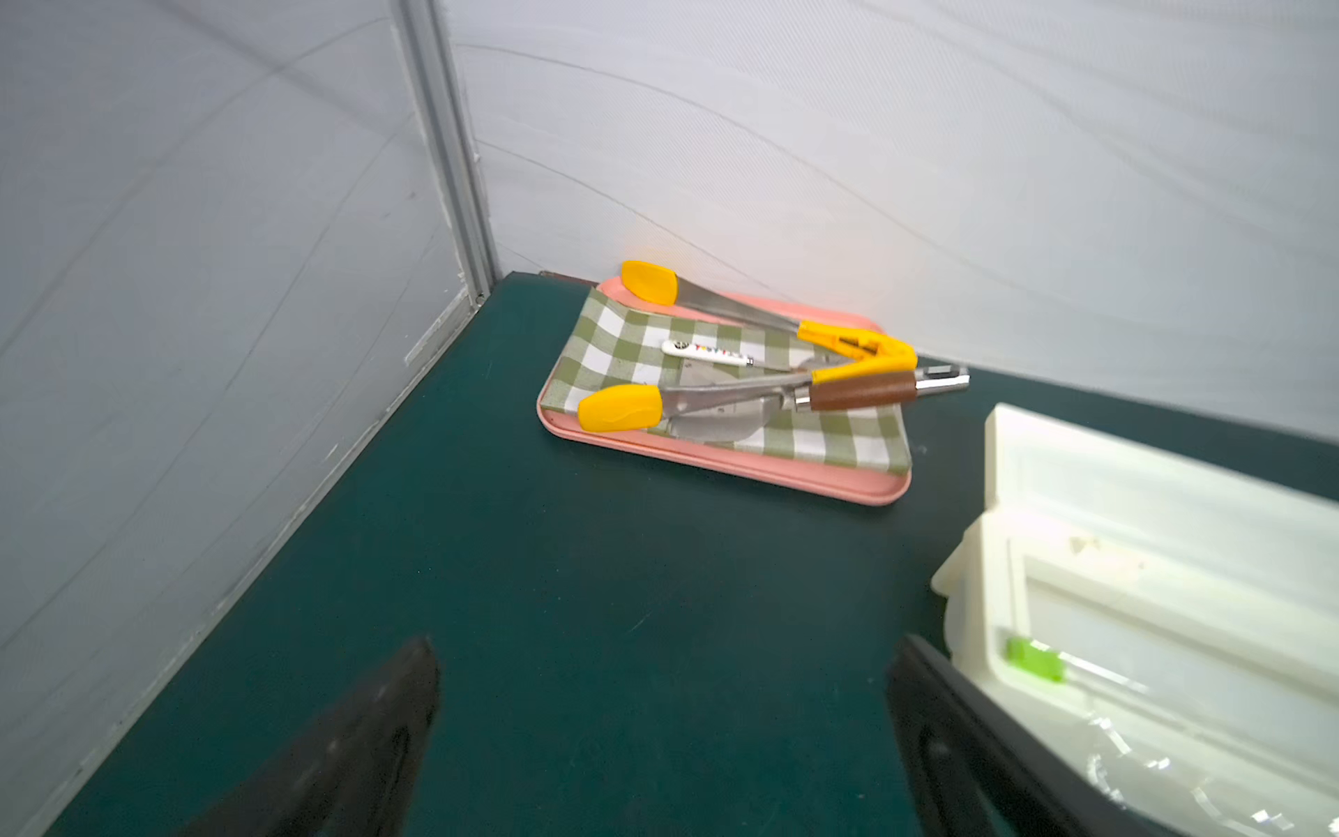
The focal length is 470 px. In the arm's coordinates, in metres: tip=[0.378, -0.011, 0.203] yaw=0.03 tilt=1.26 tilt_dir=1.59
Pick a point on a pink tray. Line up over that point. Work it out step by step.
Pink tray: pixel (848, 483)
Going straight down, the gripper lands at: (652, 818)
Error right in the picture: about 0.148 m
Error up in the picture: about 0.188 m
Picture right, in the arm's axes = (cos(yaw), sin(yaw)) = (cos(0.03), sin(0.03)) = (1.000, 0.030)
Picture up, in the arm's axes = (-sin(yaw), cos(yaw)) = (-0.030, 1.000)
Move = error right * picture right + error up * picture up = 0.148 * (1.000, 0.030) + 0.188 * (-0.030, 1.000) = (0.142, 0.192) m
New position = tip + move = (0.378, -0.011) + (0.142, 0.192) = (0.520, 0.181) m
Length of the move = sqrt(0.142^2 + 0.192^2) = 0.239 m
Lined up before moving (within 0.02 m)? 0.239 >= 0.02, so no
